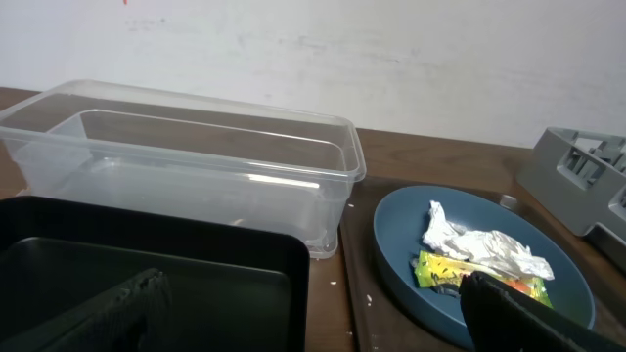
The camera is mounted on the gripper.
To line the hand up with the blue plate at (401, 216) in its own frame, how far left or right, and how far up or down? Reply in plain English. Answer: It's 9.9 centimetres right and 13.0 centimetres down.
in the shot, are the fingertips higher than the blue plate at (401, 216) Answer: No.
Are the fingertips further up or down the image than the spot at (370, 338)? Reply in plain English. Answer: The fingertips are further up in the image.
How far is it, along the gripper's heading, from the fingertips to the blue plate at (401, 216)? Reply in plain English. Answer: Approximately 23.8 centimetres.
